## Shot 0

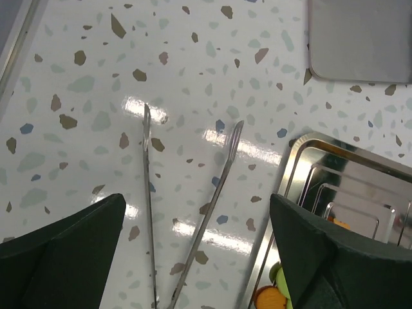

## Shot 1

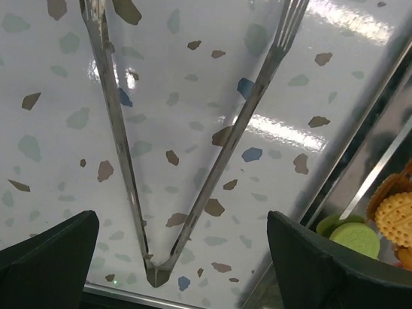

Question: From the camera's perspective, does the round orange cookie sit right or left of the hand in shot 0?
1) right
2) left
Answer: 1)

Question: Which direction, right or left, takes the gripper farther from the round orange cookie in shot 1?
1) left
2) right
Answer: 1)

